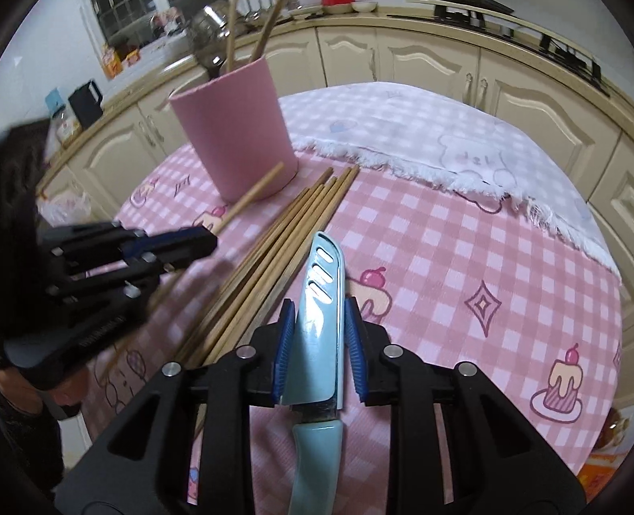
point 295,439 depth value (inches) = 3.9
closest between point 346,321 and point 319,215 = point 346,321
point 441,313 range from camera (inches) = 5.0
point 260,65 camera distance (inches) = 5.1
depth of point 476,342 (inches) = 4.5
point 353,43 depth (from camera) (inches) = 27.4
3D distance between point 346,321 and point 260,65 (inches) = 6.7
